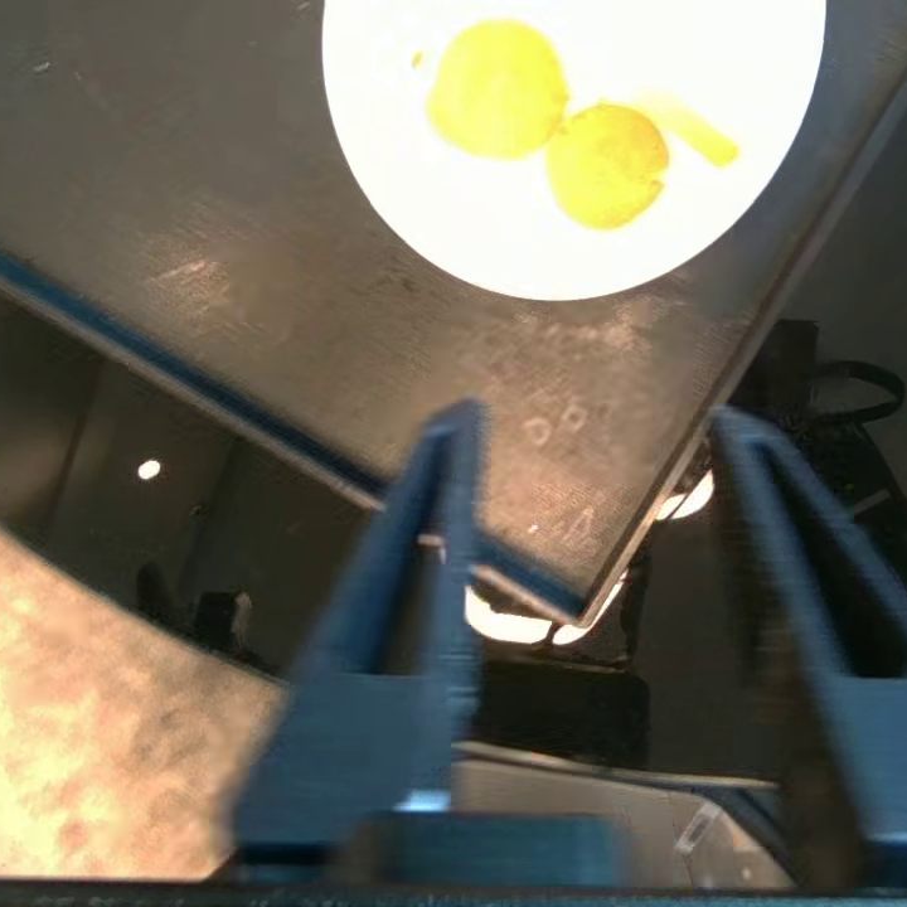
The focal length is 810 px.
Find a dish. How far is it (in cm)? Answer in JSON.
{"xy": [532, 238], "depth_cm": 22.8}
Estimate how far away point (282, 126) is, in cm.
25.6
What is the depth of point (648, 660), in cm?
27.6
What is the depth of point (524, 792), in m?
0.299
